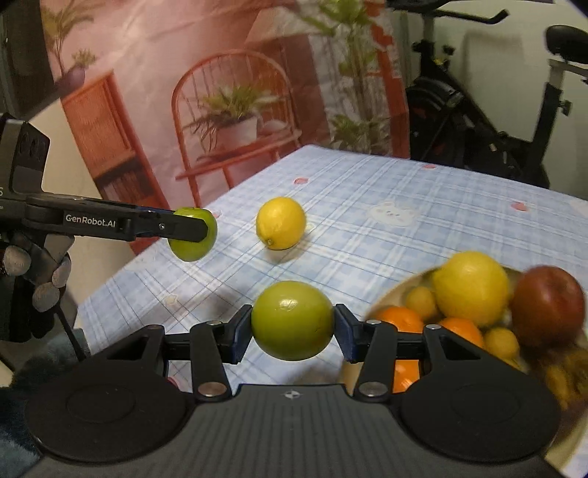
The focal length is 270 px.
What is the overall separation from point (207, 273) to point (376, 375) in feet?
0.887

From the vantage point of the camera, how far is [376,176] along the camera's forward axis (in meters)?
0.410

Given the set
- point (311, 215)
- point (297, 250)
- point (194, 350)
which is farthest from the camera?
point (311, 215)

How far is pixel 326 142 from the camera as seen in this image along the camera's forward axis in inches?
38.20

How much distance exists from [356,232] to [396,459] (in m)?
0.272

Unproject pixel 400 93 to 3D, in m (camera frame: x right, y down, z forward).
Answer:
(0.453, -0.628, 0.958)

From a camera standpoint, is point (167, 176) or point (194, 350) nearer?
point (194, 350)

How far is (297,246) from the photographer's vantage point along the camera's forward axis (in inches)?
12.00

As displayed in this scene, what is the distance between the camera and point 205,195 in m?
0.905

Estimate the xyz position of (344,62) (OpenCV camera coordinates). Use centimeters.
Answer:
(19.1, -66.0, 82.7)

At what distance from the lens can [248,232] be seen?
352mm

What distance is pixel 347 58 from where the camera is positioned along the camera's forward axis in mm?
821

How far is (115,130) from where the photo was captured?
2.186 ft

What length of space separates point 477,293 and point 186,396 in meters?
0.173

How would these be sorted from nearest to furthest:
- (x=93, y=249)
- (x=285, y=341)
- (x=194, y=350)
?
(x=194, y=350)
(x=285, y=341)
(x=93, y=249)

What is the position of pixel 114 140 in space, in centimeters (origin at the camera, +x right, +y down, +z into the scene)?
(-55.3, -32.2, 68.0)

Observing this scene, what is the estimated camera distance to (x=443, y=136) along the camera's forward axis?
993 mm

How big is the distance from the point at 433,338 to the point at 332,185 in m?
0.355

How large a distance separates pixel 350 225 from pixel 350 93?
815 millimetres

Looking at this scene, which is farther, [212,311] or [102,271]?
[102,271]

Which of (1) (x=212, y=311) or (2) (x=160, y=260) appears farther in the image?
(2) (x=160, y=260)

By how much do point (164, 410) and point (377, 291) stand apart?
0.201 m

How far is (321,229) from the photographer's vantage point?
313mm
